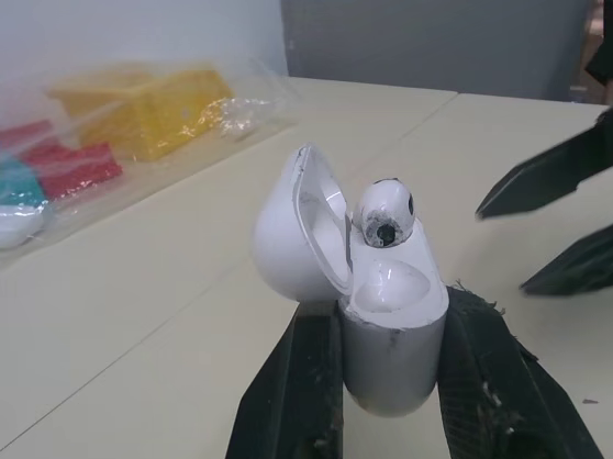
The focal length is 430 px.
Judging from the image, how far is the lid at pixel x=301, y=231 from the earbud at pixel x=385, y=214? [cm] 2.4
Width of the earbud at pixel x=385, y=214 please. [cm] 1.3
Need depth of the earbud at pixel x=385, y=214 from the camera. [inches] 3.5
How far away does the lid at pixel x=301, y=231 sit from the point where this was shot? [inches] 2.9
